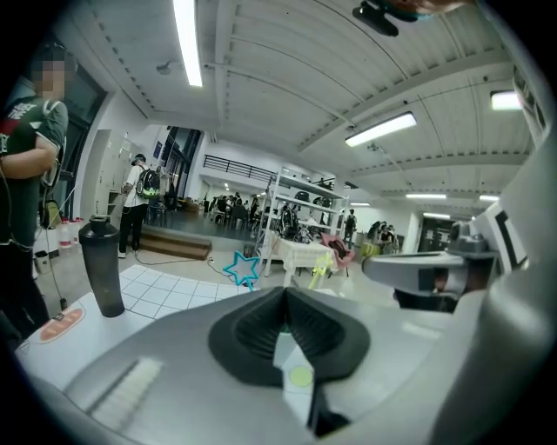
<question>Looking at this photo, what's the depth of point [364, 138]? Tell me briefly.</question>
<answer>Its depth is about 1.68 m.</answer>
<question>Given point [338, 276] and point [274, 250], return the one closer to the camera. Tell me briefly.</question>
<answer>Point [274, 250].</answer>
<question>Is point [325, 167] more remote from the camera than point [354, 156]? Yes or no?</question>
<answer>Yes.</answer>
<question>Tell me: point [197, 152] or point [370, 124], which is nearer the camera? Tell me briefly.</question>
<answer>The nearer one is point [370, 124].</answer>
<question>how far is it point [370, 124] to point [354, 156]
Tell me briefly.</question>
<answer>It comes to 1.23 m.</answer>
